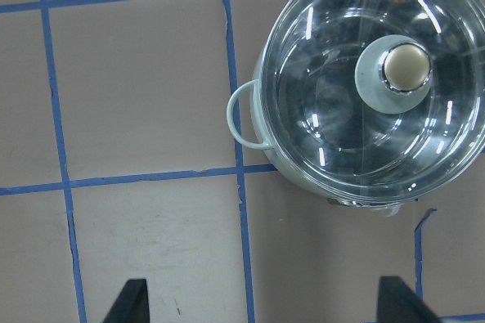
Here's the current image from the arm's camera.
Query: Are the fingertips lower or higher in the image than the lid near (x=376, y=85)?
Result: lower
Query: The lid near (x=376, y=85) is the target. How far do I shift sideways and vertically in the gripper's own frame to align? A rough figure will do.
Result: right: 108mm, then up: 96mm
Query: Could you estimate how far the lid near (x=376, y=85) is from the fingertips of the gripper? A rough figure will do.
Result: 249mm
